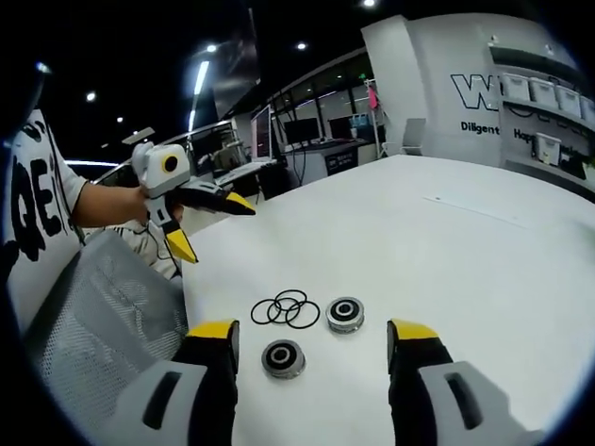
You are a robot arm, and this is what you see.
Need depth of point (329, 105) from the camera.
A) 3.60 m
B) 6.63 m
A
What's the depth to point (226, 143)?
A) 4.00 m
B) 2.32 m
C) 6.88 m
A
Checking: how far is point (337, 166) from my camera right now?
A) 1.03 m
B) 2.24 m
B
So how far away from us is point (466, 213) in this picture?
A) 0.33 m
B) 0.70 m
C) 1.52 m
A
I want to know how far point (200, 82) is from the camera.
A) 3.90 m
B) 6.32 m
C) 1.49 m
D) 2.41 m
D
